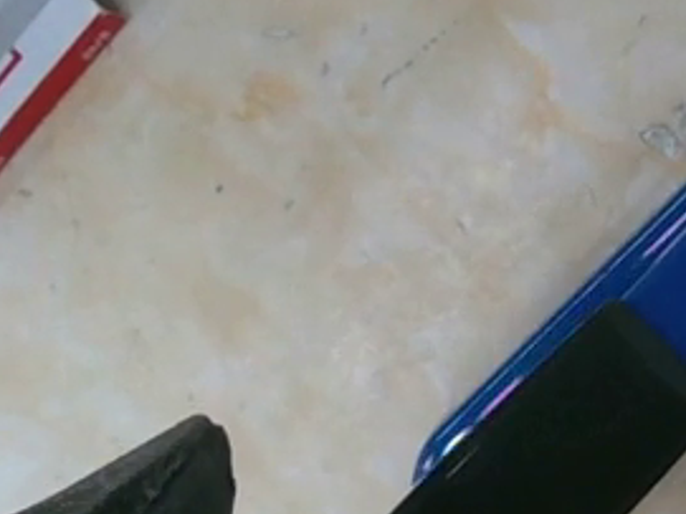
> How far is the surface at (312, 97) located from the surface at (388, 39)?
2.1 cm
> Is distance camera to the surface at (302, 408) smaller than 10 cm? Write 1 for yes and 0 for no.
0
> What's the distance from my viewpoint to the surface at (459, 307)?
23.6 cm
